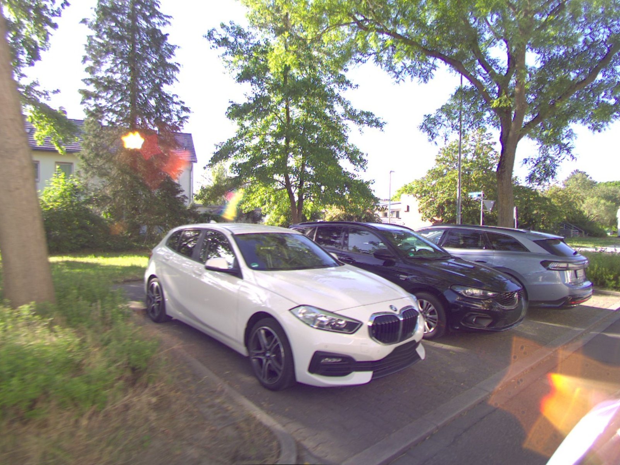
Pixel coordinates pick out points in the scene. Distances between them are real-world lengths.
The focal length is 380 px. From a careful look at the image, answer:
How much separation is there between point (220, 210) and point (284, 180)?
13539 mm

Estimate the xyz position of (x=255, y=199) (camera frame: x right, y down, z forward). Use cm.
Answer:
(-291, -168, 2018)

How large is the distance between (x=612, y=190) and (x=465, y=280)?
67.8 metres

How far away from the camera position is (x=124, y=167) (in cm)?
1820

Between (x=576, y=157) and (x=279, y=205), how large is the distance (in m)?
14.0

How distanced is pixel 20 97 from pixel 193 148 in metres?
30.6

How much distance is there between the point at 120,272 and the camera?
340 inches

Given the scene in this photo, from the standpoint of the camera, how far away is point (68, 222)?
1552 centimetres

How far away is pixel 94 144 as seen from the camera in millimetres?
17196

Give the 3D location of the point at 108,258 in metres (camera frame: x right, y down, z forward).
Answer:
(-6.99, 0.87, 12.90)

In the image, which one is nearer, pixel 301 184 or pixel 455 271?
pixel 455 271

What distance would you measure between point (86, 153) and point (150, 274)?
51.2 ft

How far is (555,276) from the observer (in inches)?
260

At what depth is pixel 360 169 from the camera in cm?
1959

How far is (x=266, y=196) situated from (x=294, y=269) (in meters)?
16.9

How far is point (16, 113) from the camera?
341cm

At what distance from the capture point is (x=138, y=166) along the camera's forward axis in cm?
1848

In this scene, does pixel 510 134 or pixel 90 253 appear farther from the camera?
pixel 90 253

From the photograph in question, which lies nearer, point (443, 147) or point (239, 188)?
point (239, 188)

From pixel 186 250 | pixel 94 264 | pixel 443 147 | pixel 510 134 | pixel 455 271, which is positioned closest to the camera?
pixel 186 250

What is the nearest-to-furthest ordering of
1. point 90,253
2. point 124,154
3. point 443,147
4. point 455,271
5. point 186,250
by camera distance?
1. point 186,250
2. point 455,271
3. point 90,253
4. point 124,154
5. point 443,147

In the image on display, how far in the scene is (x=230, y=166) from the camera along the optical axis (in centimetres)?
1770

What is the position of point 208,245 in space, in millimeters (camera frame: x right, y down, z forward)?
(-1277, 151, 4737)
